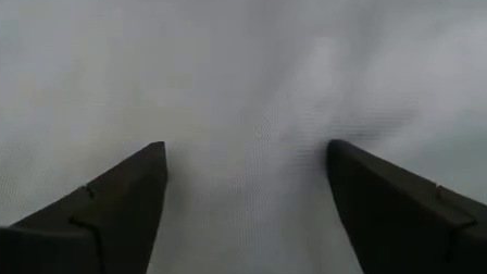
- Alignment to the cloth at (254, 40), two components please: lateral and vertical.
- 0 cm to the right / 3 cm up
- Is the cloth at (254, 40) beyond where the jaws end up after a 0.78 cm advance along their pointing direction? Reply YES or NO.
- YES
